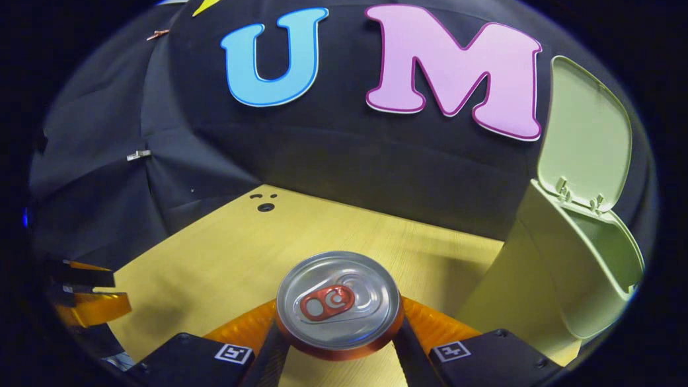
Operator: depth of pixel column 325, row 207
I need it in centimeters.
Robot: 63.2cm
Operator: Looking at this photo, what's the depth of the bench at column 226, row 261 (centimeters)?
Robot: 39.5cm
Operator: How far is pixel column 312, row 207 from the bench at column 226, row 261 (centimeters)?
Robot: 31.5cm
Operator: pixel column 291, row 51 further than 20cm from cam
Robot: Yes
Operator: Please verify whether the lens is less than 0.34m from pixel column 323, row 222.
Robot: No
